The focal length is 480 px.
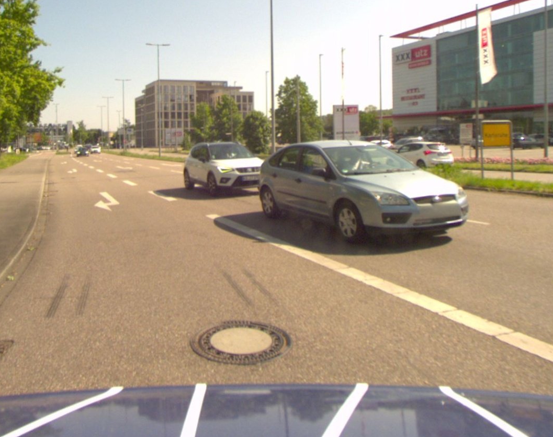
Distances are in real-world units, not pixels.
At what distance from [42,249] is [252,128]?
65420 millimetres

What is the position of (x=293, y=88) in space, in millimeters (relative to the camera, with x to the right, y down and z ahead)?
(1875, -16510, 59947)

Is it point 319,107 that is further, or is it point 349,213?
point 319,107

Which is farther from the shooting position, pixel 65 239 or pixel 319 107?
pixel 319 107

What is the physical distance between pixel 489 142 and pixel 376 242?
8195 millimetres

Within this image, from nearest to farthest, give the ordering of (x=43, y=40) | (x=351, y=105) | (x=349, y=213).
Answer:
(x=349, y=213) < (x=43, y=40) < (x=351, y=105)

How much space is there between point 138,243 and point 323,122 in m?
54.4

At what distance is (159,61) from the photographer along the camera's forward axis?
47.2m

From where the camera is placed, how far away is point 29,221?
983cm

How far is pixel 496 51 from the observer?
3411 centimetres

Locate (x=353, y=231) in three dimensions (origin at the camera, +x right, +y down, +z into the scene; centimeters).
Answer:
(101, 15, 707)

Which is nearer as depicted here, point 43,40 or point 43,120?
point 43,40

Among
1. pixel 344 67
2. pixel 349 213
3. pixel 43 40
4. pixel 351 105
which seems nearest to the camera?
pixel 349 213

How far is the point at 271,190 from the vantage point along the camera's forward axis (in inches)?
366

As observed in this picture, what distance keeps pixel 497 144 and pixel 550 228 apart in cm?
510

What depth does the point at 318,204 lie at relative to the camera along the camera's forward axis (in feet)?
25.5

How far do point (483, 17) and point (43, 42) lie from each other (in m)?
30.4

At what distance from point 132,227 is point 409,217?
556 centimetres

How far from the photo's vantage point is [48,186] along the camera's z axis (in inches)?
789

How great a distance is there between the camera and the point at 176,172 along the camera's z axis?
83.6 ft

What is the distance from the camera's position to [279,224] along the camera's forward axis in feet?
30.4

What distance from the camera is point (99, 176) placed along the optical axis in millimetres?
25004

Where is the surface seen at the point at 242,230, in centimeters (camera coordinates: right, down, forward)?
(-73, 21, 927)
